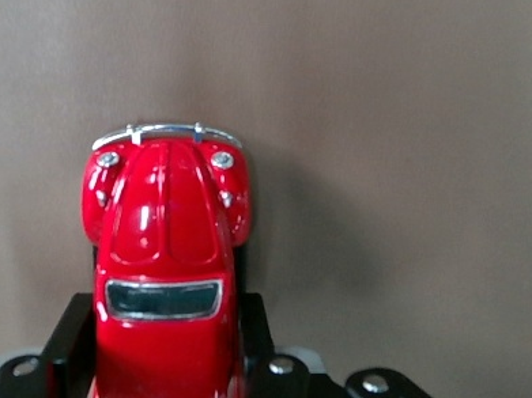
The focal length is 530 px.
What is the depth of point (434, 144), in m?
0.154
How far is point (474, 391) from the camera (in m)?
0.166
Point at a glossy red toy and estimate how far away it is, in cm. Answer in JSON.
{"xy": [165, 185], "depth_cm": 13.4}
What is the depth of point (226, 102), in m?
0.151
